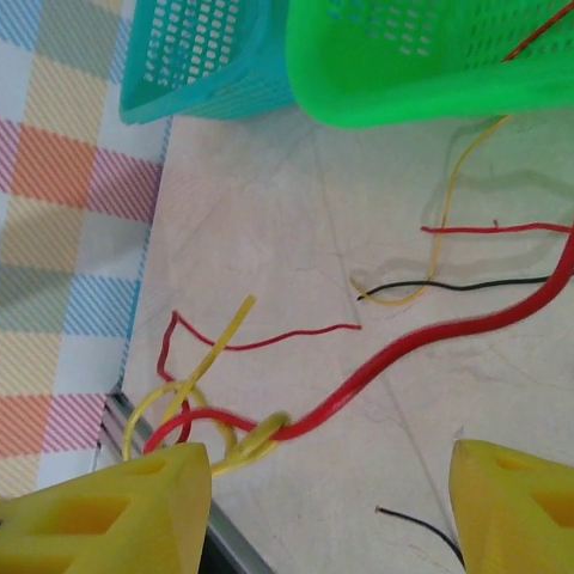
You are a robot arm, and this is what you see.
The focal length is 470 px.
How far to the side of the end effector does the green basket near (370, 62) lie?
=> right 2.4 cm
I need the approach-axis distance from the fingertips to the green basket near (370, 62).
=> around 21.5 cm
